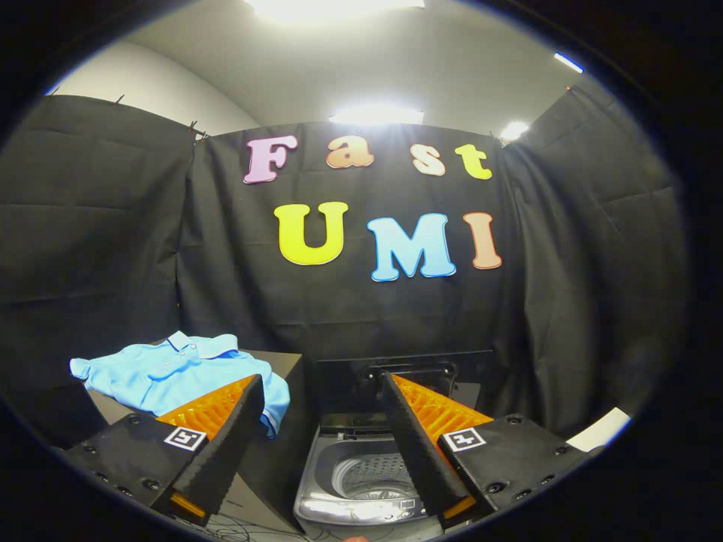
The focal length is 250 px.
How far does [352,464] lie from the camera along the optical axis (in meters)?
0.399

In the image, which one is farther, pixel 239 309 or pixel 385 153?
pixel 385 153

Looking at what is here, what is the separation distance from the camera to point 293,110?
2.335m

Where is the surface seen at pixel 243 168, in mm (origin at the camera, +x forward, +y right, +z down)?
(1046, -574, -610)

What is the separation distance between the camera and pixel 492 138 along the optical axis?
1184mm

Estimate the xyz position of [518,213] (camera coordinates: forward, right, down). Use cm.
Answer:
(104.4, 81.0, -34.0)

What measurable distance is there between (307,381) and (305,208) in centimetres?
85.6

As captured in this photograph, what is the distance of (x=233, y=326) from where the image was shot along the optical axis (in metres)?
0.959

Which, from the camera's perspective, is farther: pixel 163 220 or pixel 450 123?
pixel 450 123

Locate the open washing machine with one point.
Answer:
(361, 474)

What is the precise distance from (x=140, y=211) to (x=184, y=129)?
0.652 metres

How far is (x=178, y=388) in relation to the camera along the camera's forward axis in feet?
0.728

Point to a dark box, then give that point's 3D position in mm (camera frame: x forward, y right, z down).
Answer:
(286,361), at (424, -139, 198)

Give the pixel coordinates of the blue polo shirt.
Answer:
[173, 373]

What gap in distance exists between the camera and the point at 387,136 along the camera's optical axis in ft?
3.685

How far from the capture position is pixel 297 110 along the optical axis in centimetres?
235.0

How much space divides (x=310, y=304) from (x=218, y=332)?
0.457m

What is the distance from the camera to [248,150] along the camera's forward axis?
105.9cm

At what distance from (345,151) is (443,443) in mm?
1295

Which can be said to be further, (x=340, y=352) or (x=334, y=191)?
(x=334, y=191)
